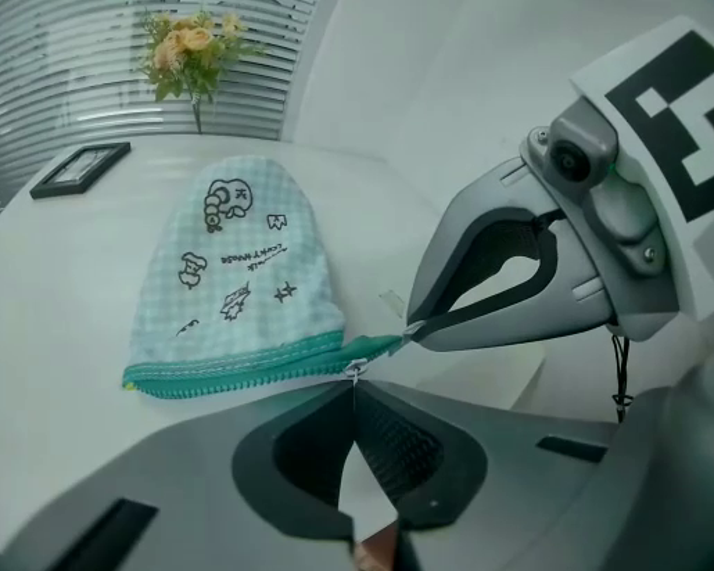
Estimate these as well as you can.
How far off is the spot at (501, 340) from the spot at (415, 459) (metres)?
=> approx. 0.062 meters
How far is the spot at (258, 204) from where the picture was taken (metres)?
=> approx. 0.151 meters
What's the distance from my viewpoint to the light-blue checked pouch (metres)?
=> approx. 0.134 meters
